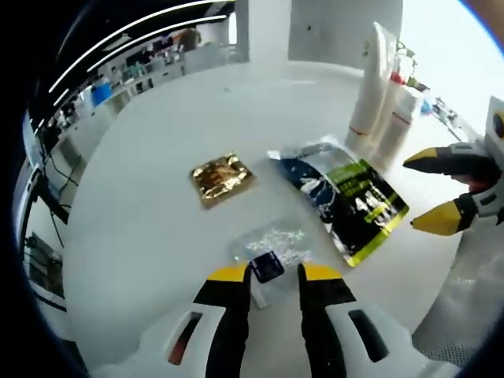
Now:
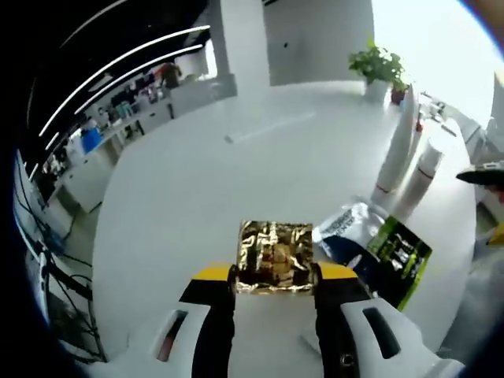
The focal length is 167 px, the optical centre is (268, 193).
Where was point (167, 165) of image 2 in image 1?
[166, 106]
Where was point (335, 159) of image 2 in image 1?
[319, 111]
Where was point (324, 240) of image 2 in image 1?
[282, 161]
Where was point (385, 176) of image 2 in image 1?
[357, 118]
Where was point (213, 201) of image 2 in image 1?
[195, 128]
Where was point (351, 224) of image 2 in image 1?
[315, 154]
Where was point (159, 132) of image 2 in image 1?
[167, 85]
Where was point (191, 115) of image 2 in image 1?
[201, 73]
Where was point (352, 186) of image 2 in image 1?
[328, 131]
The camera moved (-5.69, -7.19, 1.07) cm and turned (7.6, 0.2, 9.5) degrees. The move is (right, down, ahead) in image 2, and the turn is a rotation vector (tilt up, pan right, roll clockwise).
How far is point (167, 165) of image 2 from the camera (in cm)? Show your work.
In image 1: (166, 106)
Lens distortion: too large to triangulate
Estimated depth ~ 37.5 cm
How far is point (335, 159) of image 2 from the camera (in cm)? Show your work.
In image 1: (319, 111)
Lens distortion: too large to triangulate
Estimated depth ~ 30.8 cm
